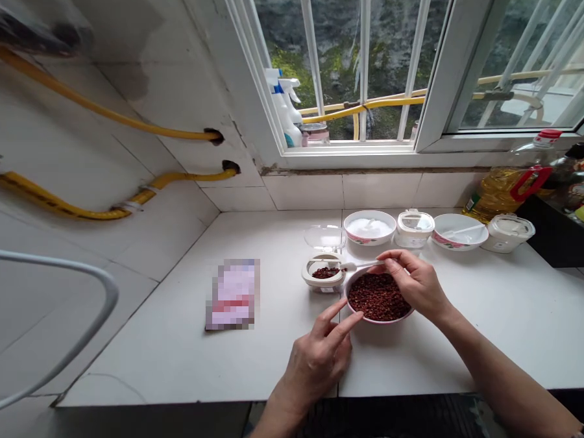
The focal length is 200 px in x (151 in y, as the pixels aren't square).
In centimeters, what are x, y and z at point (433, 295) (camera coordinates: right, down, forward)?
(16.9, 12.6, 20.9)

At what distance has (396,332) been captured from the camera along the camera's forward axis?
0.288 meters

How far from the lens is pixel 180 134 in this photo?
457 millimetres

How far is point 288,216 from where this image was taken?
0.618 meters

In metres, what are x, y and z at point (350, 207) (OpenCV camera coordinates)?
(0.167, -0.043, 0.576)

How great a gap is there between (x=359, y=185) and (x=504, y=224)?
34.4 centimetres

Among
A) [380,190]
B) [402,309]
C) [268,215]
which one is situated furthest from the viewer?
[268,215]

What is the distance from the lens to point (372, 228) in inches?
16.70

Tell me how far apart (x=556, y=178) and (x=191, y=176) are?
85.2cm

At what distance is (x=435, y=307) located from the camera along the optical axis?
206 mm

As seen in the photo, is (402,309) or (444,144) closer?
(402,309)

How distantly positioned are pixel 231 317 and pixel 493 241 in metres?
0.539

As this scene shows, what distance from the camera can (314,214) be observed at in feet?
1.974

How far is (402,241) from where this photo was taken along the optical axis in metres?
0.410

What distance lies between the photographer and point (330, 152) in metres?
0.506

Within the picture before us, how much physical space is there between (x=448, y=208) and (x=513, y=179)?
202mm

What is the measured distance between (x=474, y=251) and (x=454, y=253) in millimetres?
44

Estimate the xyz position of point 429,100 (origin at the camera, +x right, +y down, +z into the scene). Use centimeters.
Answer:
(25.5, -30.4, 33.5)

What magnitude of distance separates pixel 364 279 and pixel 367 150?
15.95 inches

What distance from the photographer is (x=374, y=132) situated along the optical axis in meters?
6.746

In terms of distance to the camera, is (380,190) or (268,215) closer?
(380,190)

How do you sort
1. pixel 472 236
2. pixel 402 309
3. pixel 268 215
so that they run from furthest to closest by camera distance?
pixel 268 215 > pixel 472 236 > pixel 402 309

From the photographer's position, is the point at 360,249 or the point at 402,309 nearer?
the point at 402,309
